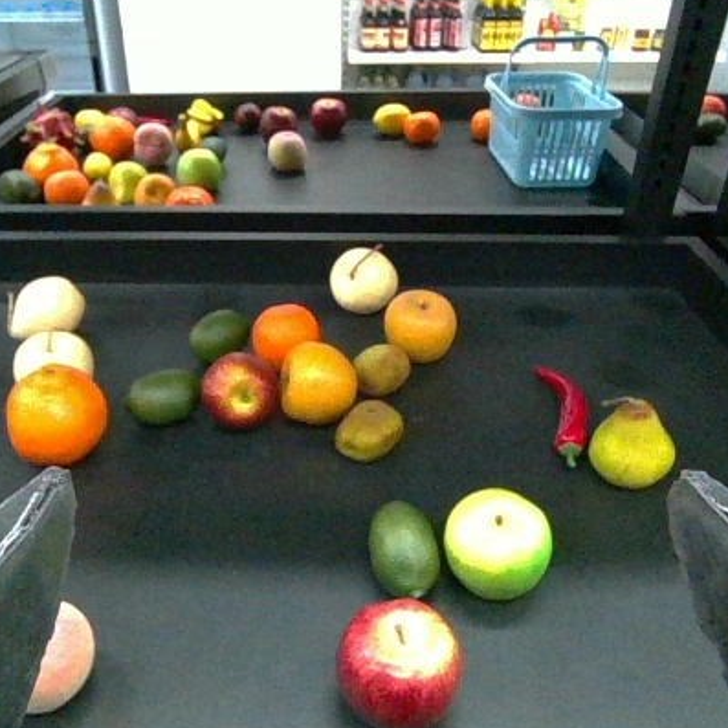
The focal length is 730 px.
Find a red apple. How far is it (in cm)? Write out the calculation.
Pixel: (398, 664)
Edge pixels: (336, 666), (461, 666)
Span in the image = 461 - 336 = 125 px
Real span ≈ 8.2 cm
Distance from the camera = focal length × real span / span in the image = 730 × 8.2 / 125 = 47.9 cm
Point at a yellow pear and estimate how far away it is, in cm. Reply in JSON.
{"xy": [631, 444], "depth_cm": 68.0}
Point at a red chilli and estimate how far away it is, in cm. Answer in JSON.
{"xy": [565, 413], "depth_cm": 76.7}
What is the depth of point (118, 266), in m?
1.06
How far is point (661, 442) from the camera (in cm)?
68.3
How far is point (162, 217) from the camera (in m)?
1.14
